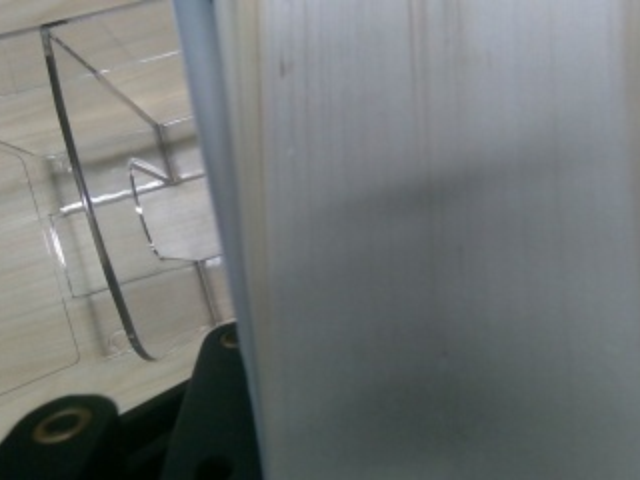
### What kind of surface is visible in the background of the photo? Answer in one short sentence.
It is a pale surface with a light wood grain.

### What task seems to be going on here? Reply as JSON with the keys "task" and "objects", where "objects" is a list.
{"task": "handling a book near a clear stand, possibly to place it there or take it away", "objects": ["book", "clear plastic stand"]}

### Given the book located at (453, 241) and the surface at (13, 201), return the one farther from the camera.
The surface at (13, 201).

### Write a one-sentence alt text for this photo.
A close-up of what looks like a thick book's page edges, with a clear plastic stand on a light wood-grain surface and black gripper parts below.

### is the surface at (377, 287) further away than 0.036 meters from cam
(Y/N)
Y.

